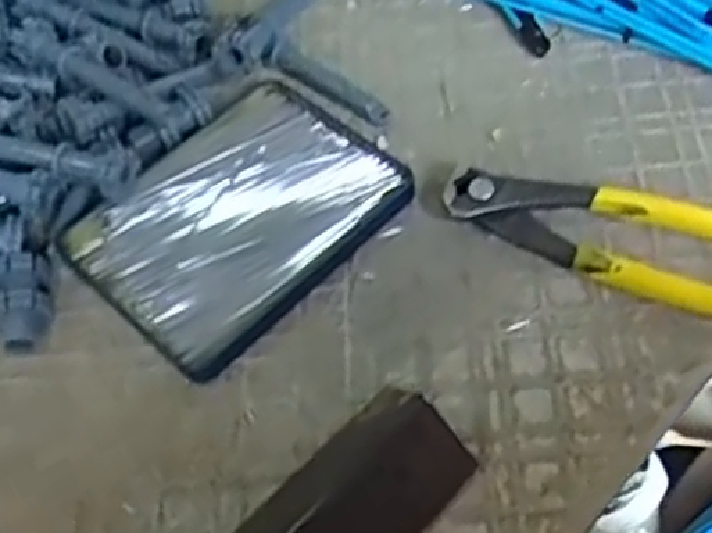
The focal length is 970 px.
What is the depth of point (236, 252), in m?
0.414
